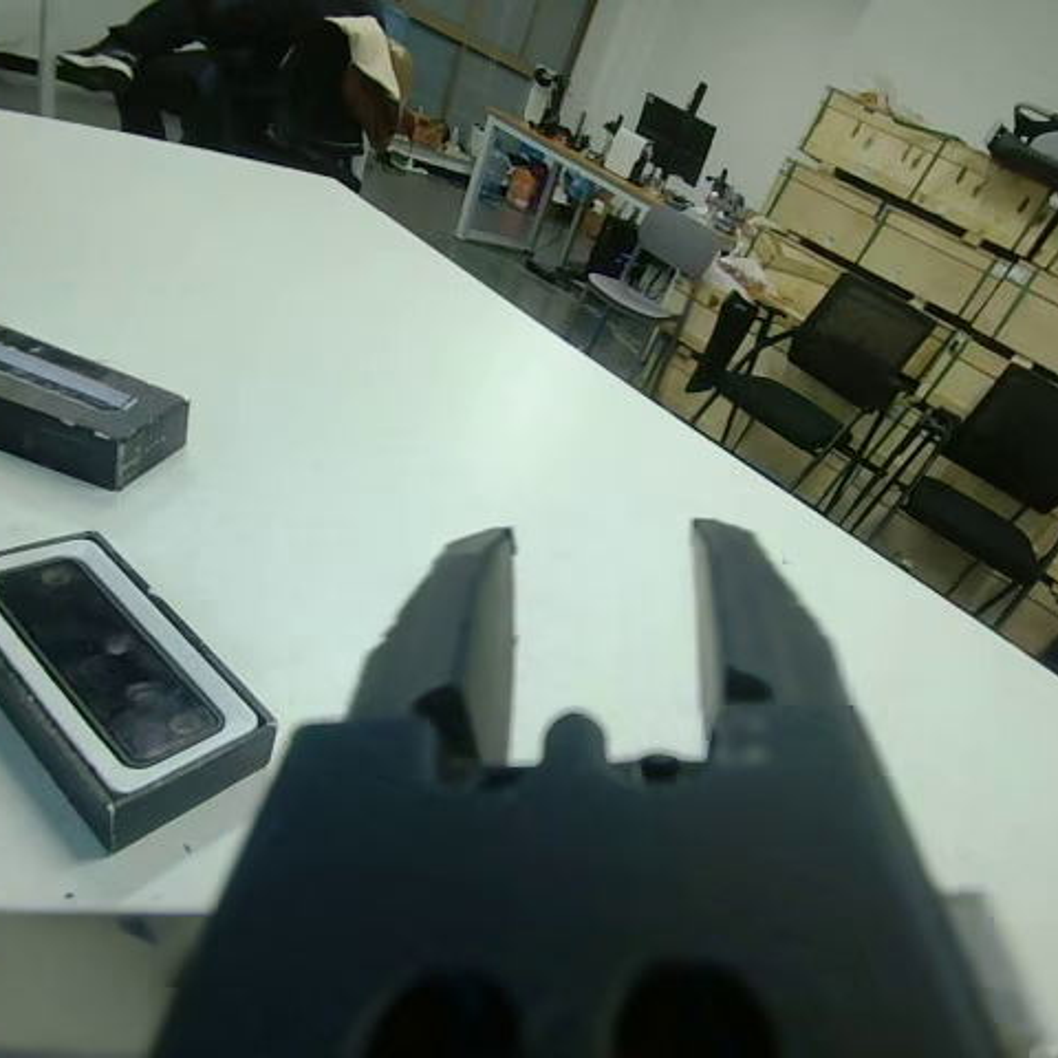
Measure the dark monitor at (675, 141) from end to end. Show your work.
Actual size ≈ 40.7 cm
Edge pixels: (638, 124), (706, 156)
Apparent size = sqrt((706 - 638)^2 + (156 - 124)^2) = 75 px
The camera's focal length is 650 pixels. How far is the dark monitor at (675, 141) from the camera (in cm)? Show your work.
Depth = focal length * actual size / apparent size = 650 * 40.7 / 75 = 352.7 cm
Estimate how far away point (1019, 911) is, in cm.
31.2
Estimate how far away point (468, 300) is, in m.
0.70
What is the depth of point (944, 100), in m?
2.65
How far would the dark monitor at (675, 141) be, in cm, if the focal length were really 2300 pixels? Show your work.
Depth = focal length * actual size / apparent size = 2300 * 40.7 / 75 = 1248.1 cm
